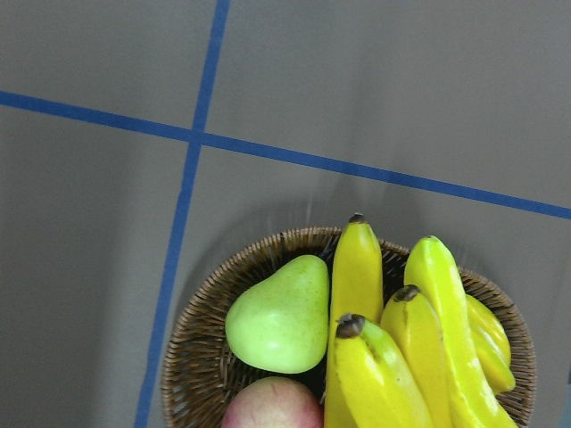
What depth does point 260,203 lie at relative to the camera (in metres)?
0.344

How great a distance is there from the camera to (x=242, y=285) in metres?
0.328

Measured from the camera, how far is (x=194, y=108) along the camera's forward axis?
32.9 cm

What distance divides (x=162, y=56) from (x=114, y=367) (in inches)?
9.89

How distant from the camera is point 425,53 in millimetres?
360

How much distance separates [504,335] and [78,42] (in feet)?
1.353

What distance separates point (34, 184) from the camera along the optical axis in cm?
31.2

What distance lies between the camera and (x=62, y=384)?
1.062ft

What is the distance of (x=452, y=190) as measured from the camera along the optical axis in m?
0.374

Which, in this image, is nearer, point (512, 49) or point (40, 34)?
point (40, 34)

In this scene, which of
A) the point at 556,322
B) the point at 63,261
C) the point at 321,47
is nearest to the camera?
the point at 63,261

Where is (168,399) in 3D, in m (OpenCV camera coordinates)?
(-0.086, 0.137, 0.302)

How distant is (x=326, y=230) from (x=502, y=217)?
18.7 centimetres

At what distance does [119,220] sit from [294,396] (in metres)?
0.189

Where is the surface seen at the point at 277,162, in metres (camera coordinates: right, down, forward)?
(-0.007, -0.042, 0.344)

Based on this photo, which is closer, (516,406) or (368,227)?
(368,227)

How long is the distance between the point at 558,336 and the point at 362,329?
30.0cm

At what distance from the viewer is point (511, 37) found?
1.226 ft

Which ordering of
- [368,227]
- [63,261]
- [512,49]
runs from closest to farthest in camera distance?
1. [368,227]
2. [63,261]
3. [512,49]

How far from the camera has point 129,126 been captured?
12.62 inches

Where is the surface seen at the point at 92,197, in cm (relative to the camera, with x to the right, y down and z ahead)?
(-15.0, -1.2, 32.0)

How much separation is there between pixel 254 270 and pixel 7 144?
208 mm

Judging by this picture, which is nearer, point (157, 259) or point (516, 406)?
point (157, 259)
